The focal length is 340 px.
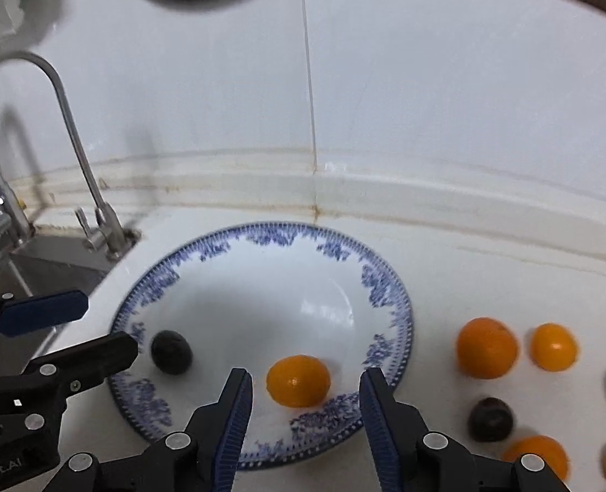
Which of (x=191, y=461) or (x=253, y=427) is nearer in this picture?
(x=191, y=461)

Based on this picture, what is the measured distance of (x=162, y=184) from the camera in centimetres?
37.9

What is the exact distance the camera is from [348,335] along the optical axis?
20.8 centimetres

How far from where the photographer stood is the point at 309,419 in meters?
0.160

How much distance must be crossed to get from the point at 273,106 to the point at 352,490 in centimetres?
30.5

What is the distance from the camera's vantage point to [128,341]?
137mm

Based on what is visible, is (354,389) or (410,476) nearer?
(410,476)

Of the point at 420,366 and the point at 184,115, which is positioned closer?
the point at 420,366

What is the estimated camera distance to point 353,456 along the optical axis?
5.84 inches

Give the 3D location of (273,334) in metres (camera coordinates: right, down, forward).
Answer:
(-0.020, 0.058, 0.216)

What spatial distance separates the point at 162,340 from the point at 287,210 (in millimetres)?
195

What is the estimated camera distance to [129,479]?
0.057 metres

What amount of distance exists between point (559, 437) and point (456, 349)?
3.59 inches

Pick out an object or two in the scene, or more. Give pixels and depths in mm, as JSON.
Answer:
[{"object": "round orange citrus fruit", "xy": [299, 381], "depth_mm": 165}, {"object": "smooth white counter", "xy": [521, 249], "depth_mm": 274}]

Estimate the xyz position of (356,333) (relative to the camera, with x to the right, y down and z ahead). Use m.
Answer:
(0.034, 0.055, 0.207)

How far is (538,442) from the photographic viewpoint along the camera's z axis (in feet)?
0.373

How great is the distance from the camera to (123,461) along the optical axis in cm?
6.2

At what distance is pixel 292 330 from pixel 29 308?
16.2cm
